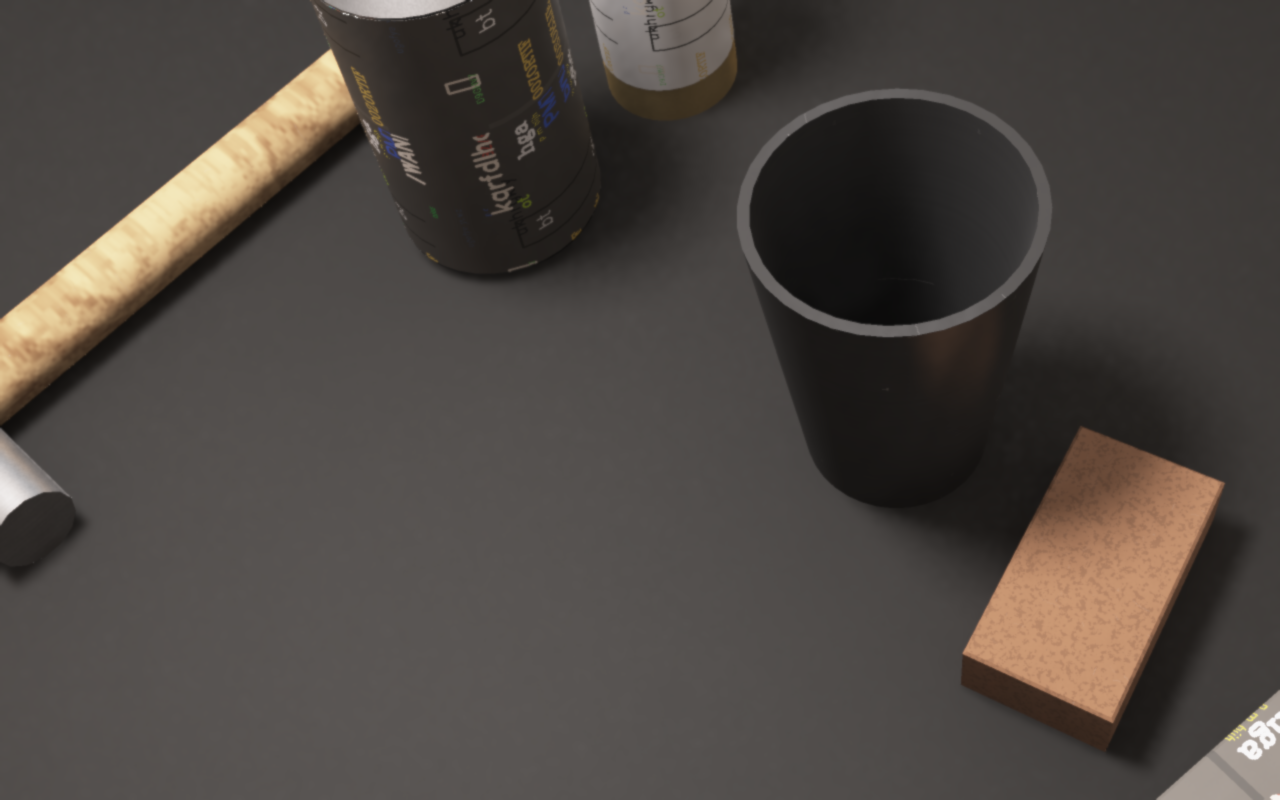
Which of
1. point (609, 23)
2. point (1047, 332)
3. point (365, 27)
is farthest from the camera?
point (609, 23)

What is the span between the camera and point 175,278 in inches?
21.75

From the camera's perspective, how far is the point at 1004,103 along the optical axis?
1.801ft

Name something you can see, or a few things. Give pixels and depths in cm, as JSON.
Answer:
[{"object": "box", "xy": [1090, 587], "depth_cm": 43.4}]

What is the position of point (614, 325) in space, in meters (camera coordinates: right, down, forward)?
(-0.008, -0.023, 0.524)

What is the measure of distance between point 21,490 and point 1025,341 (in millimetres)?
295

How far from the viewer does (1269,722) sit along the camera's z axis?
403 mm

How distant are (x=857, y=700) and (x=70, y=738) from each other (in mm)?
219

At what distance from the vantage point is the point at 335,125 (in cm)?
56.3

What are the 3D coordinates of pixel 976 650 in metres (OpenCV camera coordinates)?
(0.085, 0.063, 0.429)

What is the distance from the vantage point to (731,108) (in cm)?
56.4

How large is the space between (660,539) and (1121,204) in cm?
17.8

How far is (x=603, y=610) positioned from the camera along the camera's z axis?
0.474m

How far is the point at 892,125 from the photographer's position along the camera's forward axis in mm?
429

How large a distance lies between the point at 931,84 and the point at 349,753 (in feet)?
0.924

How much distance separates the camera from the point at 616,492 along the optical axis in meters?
0.493

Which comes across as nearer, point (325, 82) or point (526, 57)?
point (526, 57)
